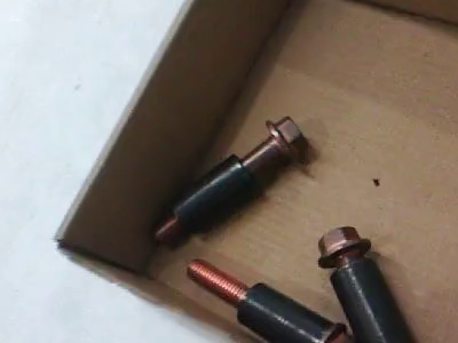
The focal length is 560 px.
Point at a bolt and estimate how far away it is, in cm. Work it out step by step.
Pixel: (377, 321)
Opposite edges: (356, 342), (403, 319)
Apparent size = sqrt((403 - 356)^2 + (342 - 319)^2) = 52 px
True size ≈ 1.8 cm
Distance = focal length * true size / apparent size = 560 * 1.8 / 52 = 19.4 cm
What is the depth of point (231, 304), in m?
0.218
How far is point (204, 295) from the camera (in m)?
0.228
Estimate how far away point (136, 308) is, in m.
0.238
